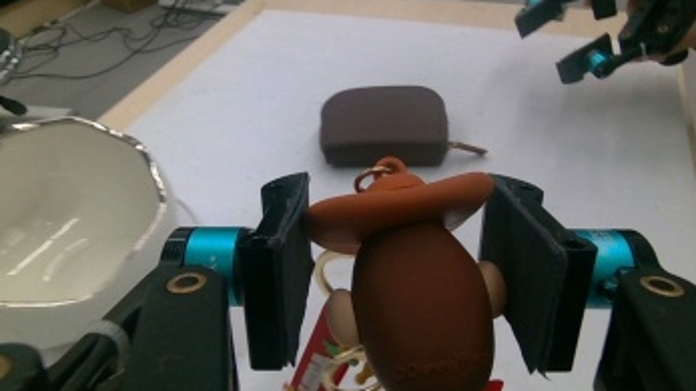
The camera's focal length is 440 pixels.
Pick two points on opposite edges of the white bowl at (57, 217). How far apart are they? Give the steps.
Actual size ≈ 13.1 cm
Edges: (56, 121), (56, 345)
Size in pixels = 345 - 121 = 224 px
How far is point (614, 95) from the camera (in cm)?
40.9
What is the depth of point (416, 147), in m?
0.345
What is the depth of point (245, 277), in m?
0.078
